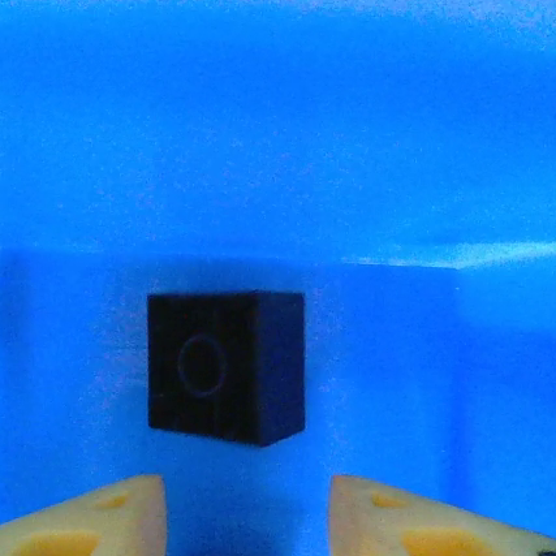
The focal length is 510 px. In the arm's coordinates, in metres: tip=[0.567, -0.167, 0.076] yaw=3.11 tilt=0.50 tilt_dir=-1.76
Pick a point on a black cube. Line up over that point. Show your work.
Black cube: pixel (225, 350)
Spot straight below the gripper: (231, 448)
Error right in the image: about -0.002 m
Error up in the image: about 0.028 m
Image right, in the arm's axes = (cos(yaw), sin(yaw)) = (cos(3.11), sin(3.11)) = (-1.000, 0.032)
Image up, in the arm's axes = (-sin(yaw), cos(yaw)) = (-0.032, -1.000)
Move = error right * image right + error up * image up = -0.002 * (-1.000, 0.032) + 0.028 * (-0.032, -1.000) = (0.001, -0.028) m
New position = tip + move = (0.567, -0.167) + (0.001, -0.028) = (0.568, -0.195) m
Distance to move = sqrt(0.001^2 + (-0.028)^2) = 0.028 m
Lined up before moving (within 0.02 m)? 0.028 >= 0.02, so no
